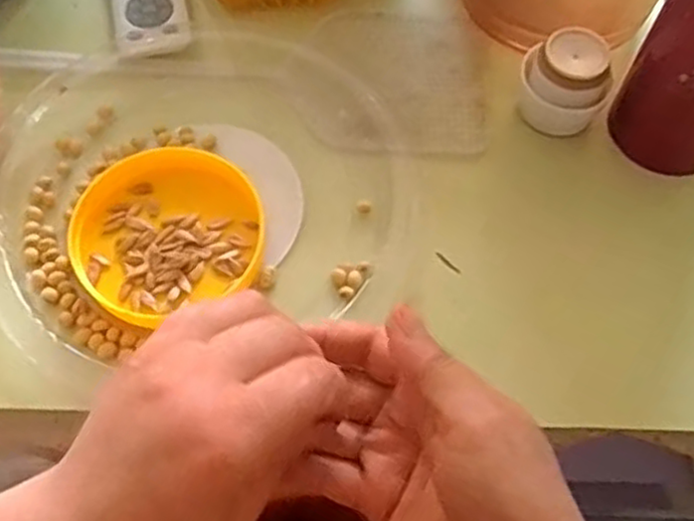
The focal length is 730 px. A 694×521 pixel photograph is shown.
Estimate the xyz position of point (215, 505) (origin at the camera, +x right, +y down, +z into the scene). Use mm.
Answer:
(-44, 82, 244)

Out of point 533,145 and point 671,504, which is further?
point 671,504

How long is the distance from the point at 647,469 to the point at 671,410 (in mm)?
392

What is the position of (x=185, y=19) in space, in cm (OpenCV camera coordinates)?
(-10.2, -15.2, 46.1)

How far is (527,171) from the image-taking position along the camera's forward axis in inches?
16.72

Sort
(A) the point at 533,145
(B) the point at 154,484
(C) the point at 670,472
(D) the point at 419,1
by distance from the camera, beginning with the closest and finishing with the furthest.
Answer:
1. (B) the point at 154,484
2. (A) the point at 533,145
3. (D) the point at 419,1
4. (C) the point at 670,472

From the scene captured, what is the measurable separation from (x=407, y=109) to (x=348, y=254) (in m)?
0.103

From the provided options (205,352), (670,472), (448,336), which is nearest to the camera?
(205,352)

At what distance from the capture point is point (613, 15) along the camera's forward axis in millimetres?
475

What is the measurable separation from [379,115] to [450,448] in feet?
0.756

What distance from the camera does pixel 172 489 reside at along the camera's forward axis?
0.237 metres

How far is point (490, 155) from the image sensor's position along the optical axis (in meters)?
0.427

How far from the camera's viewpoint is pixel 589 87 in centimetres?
40.0

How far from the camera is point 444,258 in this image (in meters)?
0.394

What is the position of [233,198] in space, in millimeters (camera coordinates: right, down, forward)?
(-62, -34, 395)

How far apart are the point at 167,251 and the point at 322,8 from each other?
0.203m

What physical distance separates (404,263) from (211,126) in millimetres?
144

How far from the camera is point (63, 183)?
0.419m

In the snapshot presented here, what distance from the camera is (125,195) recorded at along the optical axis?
1.322ft

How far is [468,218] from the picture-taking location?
40.6 cm

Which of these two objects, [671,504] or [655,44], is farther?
[671,504]

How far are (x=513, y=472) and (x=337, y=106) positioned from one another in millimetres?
255

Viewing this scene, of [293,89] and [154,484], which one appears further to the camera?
[293,89]
